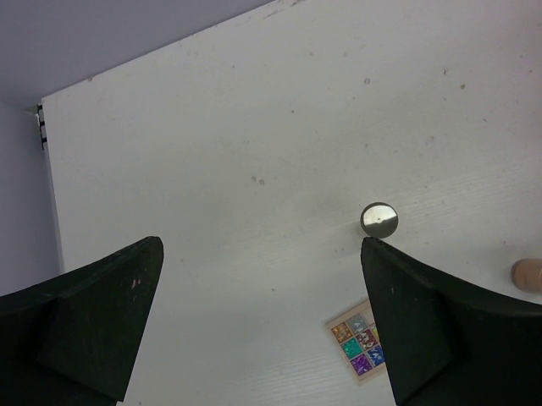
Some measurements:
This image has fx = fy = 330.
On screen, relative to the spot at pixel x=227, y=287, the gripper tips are higher.
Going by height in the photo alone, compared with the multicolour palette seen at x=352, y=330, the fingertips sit higher.
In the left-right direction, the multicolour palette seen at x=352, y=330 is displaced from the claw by 0.095 m right.
